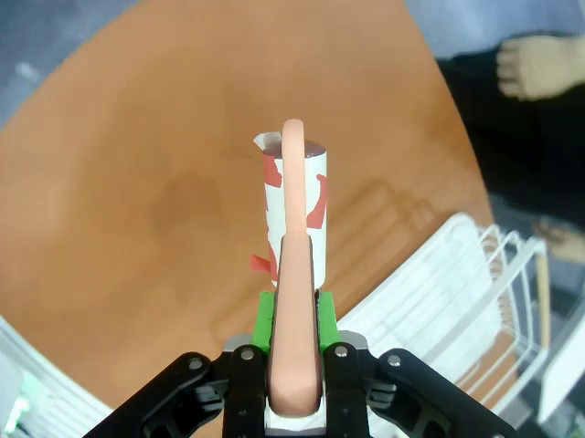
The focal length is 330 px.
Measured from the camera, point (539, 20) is 131 cm away.
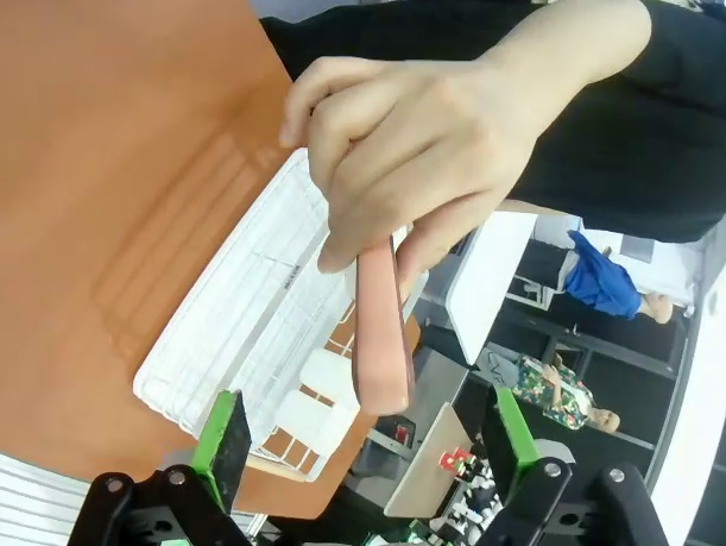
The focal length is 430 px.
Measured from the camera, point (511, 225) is 157 cm away.
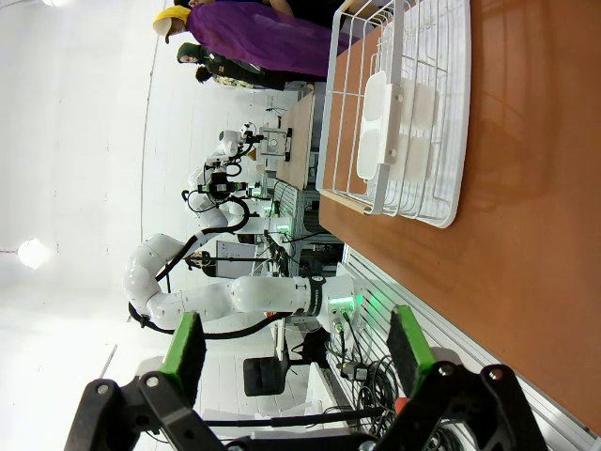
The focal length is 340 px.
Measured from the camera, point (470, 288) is 46 cm away.
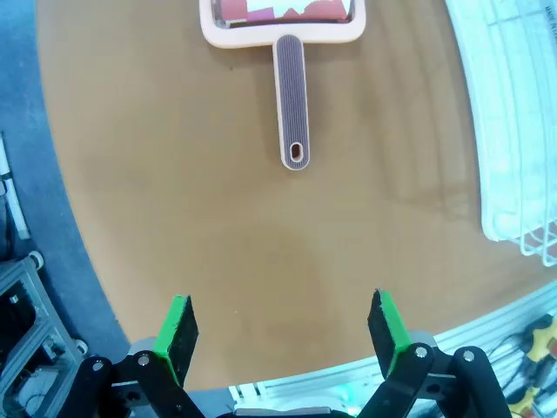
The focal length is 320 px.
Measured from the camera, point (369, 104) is 27 cm away.
